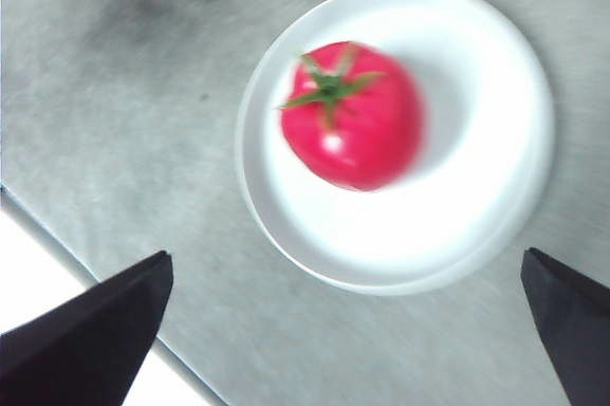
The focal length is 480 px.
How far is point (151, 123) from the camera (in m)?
0.359
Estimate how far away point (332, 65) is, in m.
0.244
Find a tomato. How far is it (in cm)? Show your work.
Position in the image: (353, 109)
Edge pixels: (332, 182), (376, 51)
Size in the image = √((376 - 332)² + (182 - 51)²) = 138 px
Physical size ≈ 7.1 cm
Depth = focal length × physical size / size in the image = 480 × 7.1 / 138 = 24.7 cm
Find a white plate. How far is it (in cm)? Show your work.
Position in the image: (412, 236)
Edge pixels: (236, 137), (552, 137)
Size in the image = 552 - 236 = 316 px
Physical size ≈ 18.8 cm
Depth = focal length × physical size / size in the image = 480 × 18.8 / 316 = 28.6 cm
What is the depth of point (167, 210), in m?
0.335
